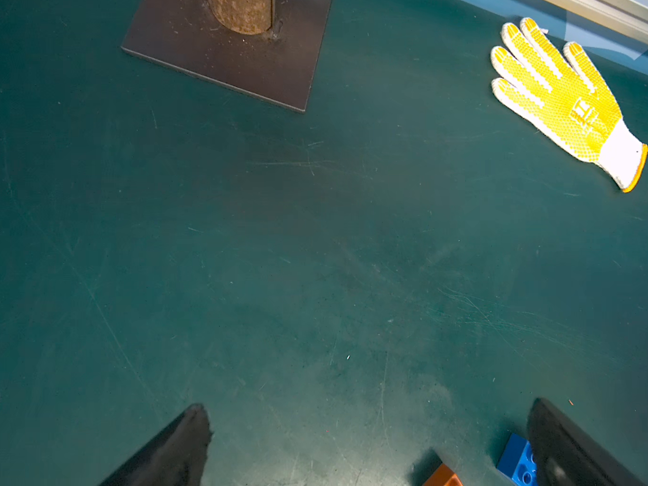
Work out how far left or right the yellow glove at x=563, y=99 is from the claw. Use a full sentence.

Lining my fingers up with the yellow glove at x=563, y=99 takes a sideways move of 226 millimeters to the right.

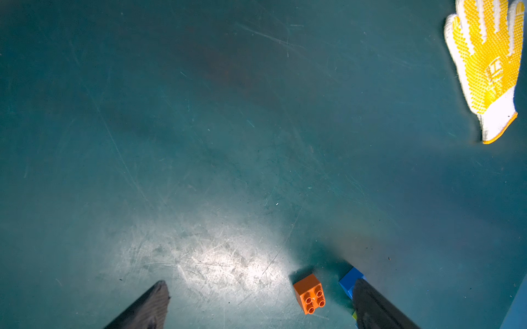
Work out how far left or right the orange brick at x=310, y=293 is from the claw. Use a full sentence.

Lining my fingers up with the orange brick at x=310, y=293 takes a sideways move of 62 millimeters to the right.

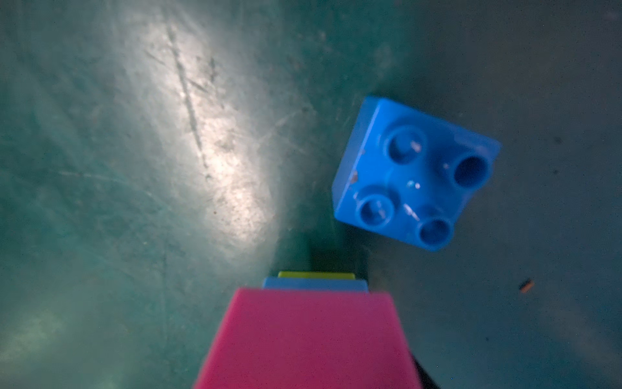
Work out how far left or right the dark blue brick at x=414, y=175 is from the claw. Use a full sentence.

Lining my fingers up with the dark blue brick at x=414, y=175 takes a sideways move of 26 millimeters to the right.

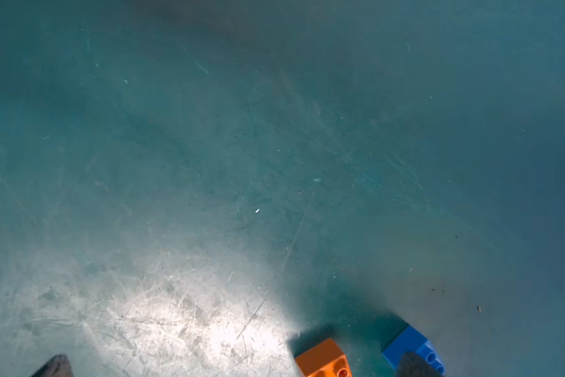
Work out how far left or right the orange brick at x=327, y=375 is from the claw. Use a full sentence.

Lining my fingers up with the orange brick at x=327, y=375 takes a sideways move of 64 millimeters to the right.

